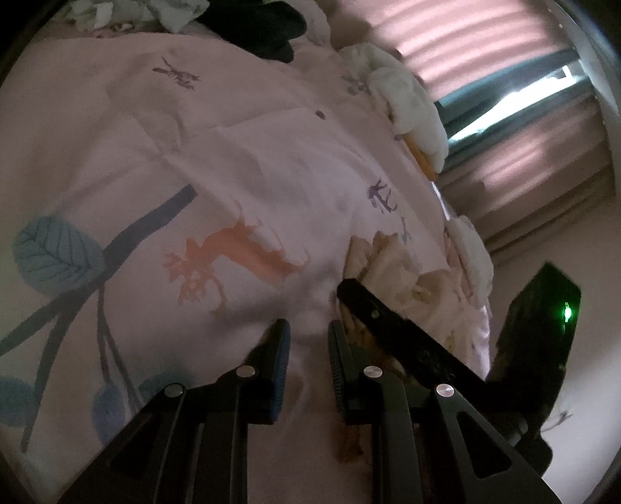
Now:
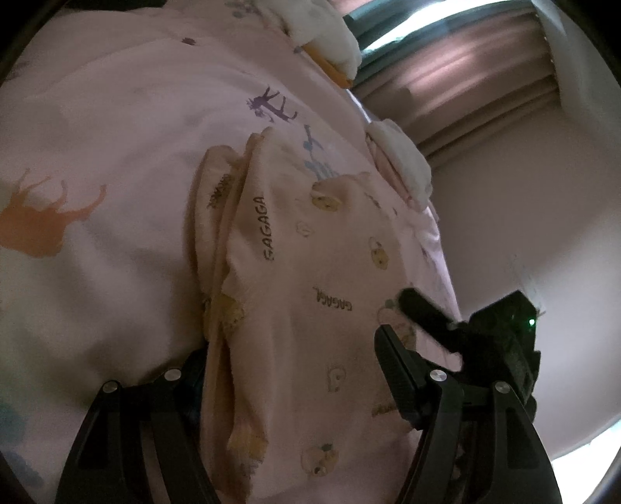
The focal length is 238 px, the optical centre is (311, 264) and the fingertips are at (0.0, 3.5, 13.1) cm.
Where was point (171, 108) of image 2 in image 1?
[325, 188]
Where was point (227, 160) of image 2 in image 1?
[365, 254]
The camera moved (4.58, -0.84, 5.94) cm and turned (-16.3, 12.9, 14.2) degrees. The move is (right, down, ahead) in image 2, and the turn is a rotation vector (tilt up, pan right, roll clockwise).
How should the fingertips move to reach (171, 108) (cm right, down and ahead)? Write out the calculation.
In image 1: (325, 188)
Lens distortion: too large to triangulate
Depth ≈ 12.3 cm
Right of the camera ≈ -10.2 cm
Down from the camera ≈ -11.4 cm
Offset = (right, down, depth) − fingertips = (-10.2, -11.4, 12.3) − (0.0, 3.5, 13.1) = (-10.2, -14.9, -0.8) cm
Would closing now pinch that exact spot? no
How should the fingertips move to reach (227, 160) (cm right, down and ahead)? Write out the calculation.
In image 1: (365, 254)
Lens distortion: too large to triangulate
Depth ≈ 13.5 cm
Right of the camera ≈ -5.4 cm
Down from the camera ≈ -6.7 cm
Offset = (right, down, depth) − fingertips = (-5.4, -6.7, 13.5) − (0.0, 3.5, 13.1) = (-5.4, -10.2, 0.4) cm
Would closing now pinch that exact spot? no
